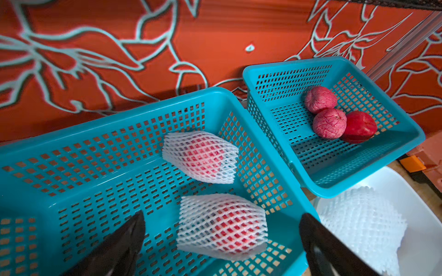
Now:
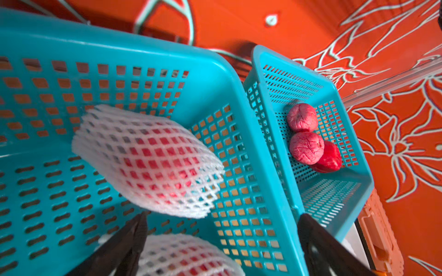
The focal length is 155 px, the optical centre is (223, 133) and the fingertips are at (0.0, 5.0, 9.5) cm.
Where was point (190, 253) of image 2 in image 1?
[224, 201]
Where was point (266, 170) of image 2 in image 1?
[261, 142]
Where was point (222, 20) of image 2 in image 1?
[218, 65]
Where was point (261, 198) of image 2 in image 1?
[264, 161]
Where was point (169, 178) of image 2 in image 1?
[209, 162]
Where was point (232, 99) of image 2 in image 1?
[232, 108]
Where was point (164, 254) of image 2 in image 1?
[210, 203]
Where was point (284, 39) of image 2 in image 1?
[267, 52]
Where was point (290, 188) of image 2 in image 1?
[285, 152]
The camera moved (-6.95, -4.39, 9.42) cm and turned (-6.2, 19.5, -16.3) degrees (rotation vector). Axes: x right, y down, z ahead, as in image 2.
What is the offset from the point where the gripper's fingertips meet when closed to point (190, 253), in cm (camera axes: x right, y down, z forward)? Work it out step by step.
Match in image 1: (224, 201)
Lens distortion: small
Without the rotation = (224, 201) rotated by (6.2, -19.5, 16.3) degrees = (153, 176)
Parallax in y = 176 - 253 = -77 px
Pixels from centre = 176 - 133 = 43 px
Depth = (focal length * move down - pixels from centre * move ahead) / parallax = (155 * (-4.39) - 43 * 9.42) / (-77) = (-680.45 - 405.06) / (-77) = -1085.51 / (-77) = 14.1 cm
Right of the camera ~ -3.0 cm
Down from the camera ~ 10.3 cm
From the fingertips = (right, down, depth) - fingertips = (-3.0, 10.3, 14.1) - (0.0, 5.0, 9.5) = (-3.0, 5.3, 4.6) cm
Would closing now pinch that exact spot? no
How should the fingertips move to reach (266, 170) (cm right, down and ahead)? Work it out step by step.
Match in image 1: (261, 142)
Lens distortion: small
Without the rotation = (261, 142) rotated by (6.2, -19.5, 16.3) degrees = (207, 128)
Parallax in x = 207 - 266 = -59 px
Pixels from centre = 207 - 223 = -16 px
Depth = (focal length * move right - pixels from centre * move ahead) / parallax = (155 * (-6.95) - (-16) * 9.42) / (-59) = (-1077.25 - (-150.72)) / (-59) = -926.53 / (-59) = 15.7 cm
Right of the camera ~ 4.4 cm
Down from the camera ~ 3.5 cm
From the fingertips = (right, down, depth) - fingertips = (4.4, 3.5, 15.7) - (0.0, 5.0, 9.5) = (4.4, -1.5, 6.2) cm
Would closing now pinch that exact spot? no
